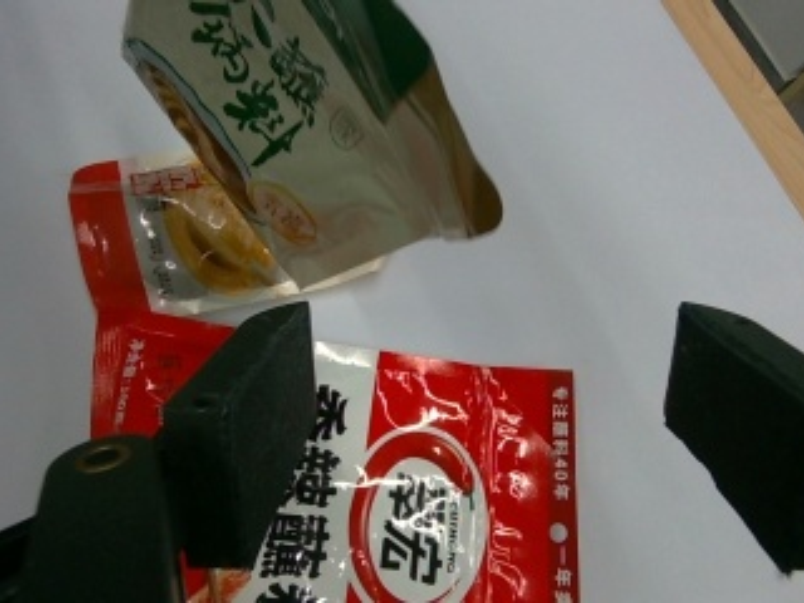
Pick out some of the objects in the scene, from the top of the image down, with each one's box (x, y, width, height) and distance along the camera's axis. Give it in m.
1. red clear food packet: [68, 151, 231, 163]; 0.249 m
2. red seasoning packet: [93, 314, 487, 289]; 0.255 m

